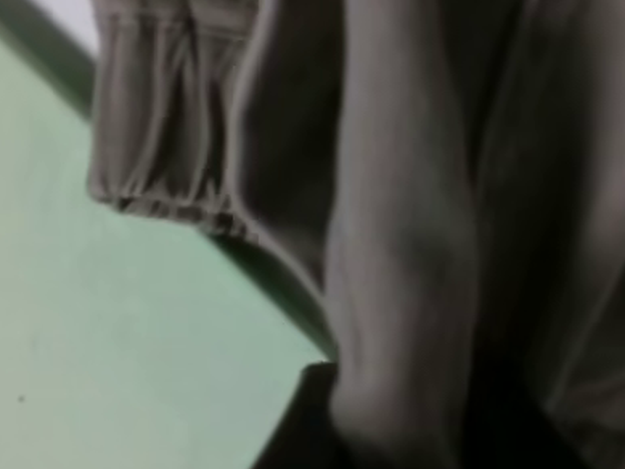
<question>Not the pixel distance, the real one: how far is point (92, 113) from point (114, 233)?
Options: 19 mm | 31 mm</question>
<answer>31 mm</answer>
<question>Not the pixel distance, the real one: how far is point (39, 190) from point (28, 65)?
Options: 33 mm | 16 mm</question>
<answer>33 mm</answer>
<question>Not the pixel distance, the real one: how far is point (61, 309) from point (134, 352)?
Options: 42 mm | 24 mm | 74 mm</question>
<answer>24 mm</answer>
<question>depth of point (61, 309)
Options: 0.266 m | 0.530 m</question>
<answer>0.266 m</answer>
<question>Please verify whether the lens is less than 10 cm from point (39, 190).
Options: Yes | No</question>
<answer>No</answer>
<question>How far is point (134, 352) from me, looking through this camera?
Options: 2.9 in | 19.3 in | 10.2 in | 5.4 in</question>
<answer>10.2 in</answer>
